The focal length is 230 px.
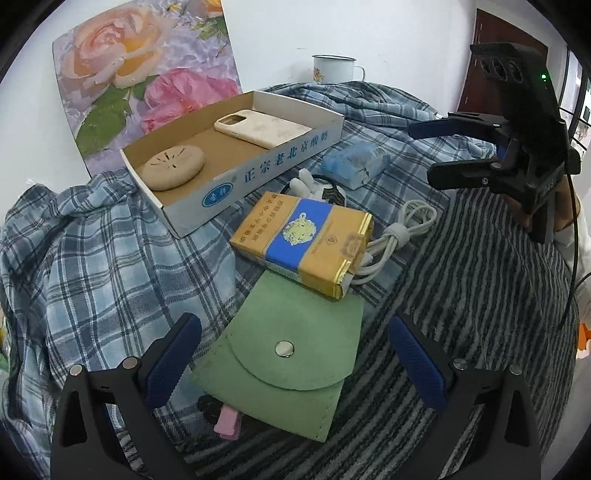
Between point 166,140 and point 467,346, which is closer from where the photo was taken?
point 467,346

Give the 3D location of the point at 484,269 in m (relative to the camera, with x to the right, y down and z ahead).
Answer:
(0.158, 0.017, 0.142)

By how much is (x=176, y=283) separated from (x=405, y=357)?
0.16 metres

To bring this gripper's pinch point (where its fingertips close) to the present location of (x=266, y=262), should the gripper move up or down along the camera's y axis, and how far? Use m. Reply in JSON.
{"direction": "up", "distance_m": 0.026}

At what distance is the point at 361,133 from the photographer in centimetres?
30.2

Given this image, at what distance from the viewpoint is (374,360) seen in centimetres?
11.2

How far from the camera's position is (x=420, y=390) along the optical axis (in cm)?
6.7

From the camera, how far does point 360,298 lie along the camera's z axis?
5.28 inches

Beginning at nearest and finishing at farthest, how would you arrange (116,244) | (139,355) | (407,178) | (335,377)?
1. (335,377)
2. (139,355)
3. (116,244)
4. (407,178)

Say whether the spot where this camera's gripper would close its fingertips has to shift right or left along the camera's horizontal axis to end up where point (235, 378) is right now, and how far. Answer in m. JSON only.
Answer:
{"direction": "left", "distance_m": 0.028}

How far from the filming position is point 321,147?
257 mm

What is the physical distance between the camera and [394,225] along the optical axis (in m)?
0.17

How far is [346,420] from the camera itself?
0.289ft

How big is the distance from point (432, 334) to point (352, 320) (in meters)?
0.06

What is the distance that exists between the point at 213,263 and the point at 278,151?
0.391ft

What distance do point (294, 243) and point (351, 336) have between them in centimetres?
6.5

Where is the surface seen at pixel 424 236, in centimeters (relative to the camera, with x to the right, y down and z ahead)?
(11.6, -1.2, 18.0)

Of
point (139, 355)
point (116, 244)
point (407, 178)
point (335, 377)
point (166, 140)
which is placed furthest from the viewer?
point (166, 140)

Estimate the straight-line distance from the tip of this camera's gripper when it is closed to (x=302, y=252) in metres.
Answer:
0.03

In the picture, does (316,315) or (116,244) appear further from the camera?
(116,244)

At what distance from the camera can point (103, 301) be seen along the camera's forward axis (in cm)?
14.5

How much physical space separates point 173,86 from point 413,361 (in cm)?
42.6

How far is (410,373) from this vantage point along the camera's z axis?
0.256ft

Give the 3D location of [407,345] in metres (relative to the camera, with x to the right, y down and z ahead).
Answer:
(0.050, 0.043, 0.086)

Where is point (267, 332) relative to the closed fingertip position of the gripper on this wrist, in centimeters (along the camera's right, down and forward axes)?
(-1.4, 0.8, -1.9)

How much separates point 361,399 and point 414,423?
0.114ft
